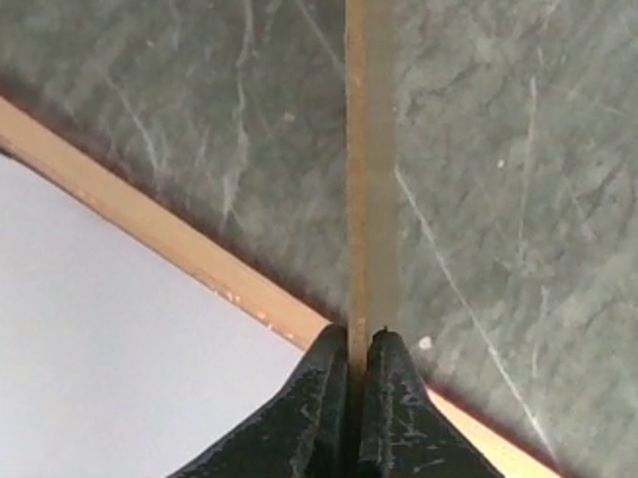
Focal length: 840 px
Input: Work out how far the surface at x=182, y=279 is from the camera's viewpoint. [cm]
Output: 42.1 centimeters
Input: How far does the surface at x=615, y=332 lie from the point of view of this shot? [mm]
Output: 421 millimeters
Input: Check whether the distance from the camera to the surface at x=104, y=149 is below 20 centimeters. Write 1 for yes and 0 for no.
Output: 0
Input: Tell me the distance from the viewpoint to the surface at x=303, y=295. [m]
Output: 0.422 meters
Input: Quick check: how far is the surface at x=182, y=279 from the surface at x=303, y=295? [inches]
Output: 2.3 inches
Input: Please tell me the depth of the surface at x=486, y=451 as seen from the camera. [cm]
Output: 40.8 centimeters
